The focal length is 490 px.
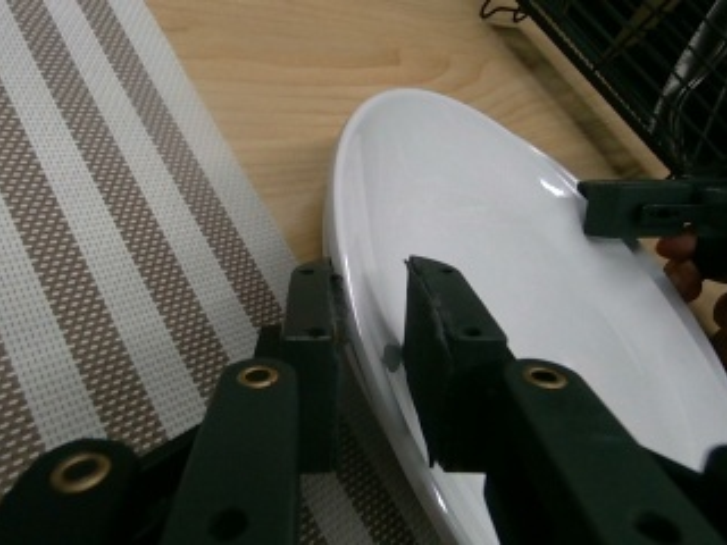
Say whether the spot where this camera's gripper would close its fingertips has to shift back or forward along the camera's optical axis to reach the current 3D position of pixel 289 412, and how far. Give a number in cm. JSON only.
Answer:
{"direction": "back", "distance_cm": 5.1}

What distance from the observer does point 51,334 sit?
116 millimetres

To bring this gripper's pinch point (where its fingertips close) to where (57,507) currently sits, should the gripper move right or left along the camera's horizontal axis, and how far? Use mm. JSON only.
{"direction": "left", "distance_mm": 33}

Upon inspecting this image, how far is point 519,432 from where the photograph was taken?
6.5 centimetres

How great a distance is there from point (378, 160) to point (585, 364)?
0.134 metres

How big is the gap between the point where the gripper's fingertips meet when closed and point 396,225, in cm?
8.6

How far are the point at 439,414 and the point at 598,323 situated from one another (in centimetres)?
19.9

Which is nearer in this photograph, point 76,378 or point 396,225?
point 76,378

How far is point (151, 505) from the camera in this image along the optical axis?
6.1cm

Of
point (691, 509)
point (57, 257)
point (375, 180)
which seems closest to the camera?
point (691, 509)

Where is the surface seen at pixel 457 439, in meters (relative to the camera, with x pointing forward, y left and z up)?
(0.082, -0.015, -0.027)

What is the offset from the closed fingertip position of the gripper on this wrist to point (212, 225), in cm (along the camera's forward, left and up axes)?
(5.2, 5.2, 2.3)

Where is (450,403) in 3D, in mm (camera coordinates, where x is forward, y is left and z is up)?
(80, -14, -21)

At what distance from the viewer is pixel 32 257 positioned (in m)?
0.122

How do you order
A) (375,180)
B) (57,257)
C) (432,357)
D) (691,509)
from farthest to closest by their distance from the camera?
(375,180) > (57,257) > (432,357) > (691,509)

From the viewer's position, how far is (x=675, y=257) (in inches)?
11.17

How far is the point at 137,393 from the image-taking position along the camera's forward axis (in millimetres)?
124

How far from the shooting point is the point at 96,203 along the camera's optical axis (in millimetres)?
142

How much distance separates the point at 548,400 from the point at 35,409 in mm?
108

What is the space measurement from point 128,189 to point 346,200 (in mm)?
70

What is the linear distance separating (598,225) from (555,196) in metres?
0.026

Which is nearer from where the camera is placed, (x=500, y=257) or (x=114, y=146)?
(x=114, y=146)

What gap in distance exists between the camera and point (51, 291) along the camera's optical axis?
0.397ft

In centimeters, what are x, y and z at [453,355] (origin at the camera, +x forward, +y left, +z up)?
(7.8, -1.4, -1.3)

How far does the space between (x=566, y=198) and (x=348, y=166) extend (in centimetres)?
14.1

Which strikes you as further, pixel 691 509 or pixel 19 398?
pixel 19 398

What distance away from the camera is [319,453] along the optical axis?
0.269 ft
